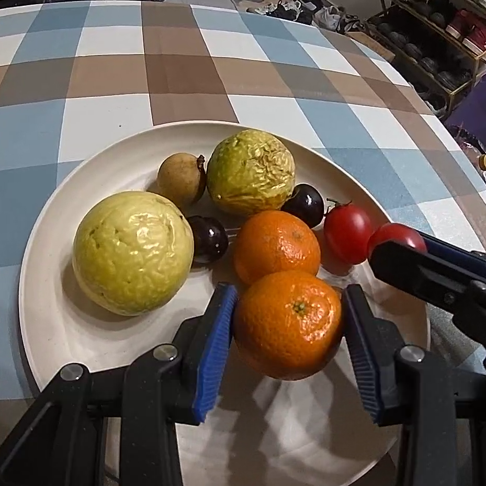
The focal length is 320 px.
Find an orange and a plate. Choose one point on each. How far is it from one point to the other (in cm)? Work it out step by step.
Orange: at (286, 318), depth ≈ 10.1 cm
Plate: at (275, 446), depth ≈ 11.3 cm
Difference across the image ≈ 6.9 cm
Depth difference = 11.3 - 10.1 = 1.2 cm
Straight-line distance = √(difference across the image² + depth difference²) = √(6.9² + 1.2²) = 7.0 cm
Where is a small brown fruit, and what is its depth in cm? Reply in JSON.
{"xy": [182, 179], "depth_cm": 15.4}
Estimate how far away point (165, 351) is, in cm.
7.7
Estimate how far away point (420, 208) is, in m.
0.26
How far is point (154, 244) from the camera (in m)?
0.11
